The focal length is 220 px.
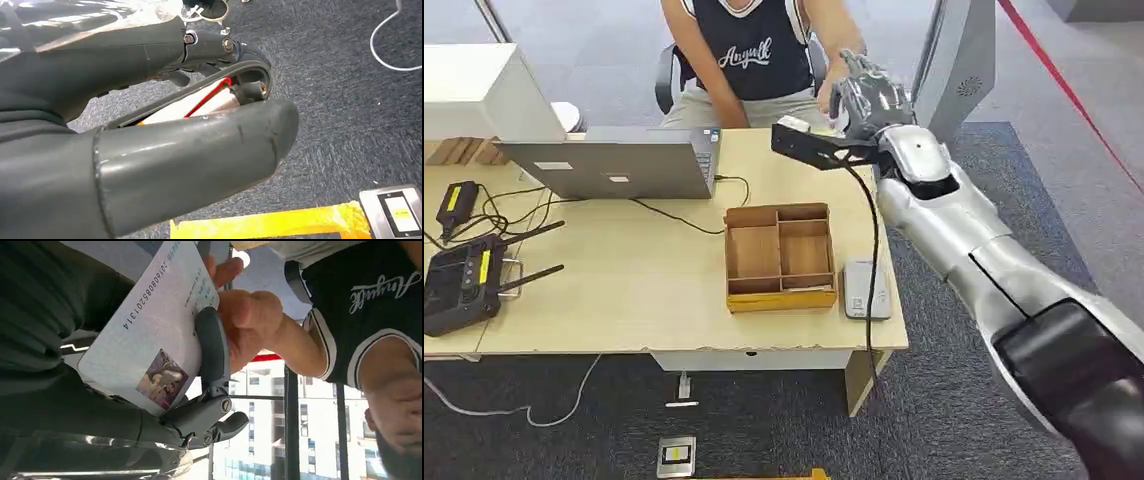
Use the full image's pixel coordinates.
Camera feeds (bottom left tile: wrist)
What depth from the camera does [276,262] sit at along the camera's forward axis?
1816mm

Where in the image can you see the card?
[151, 336]
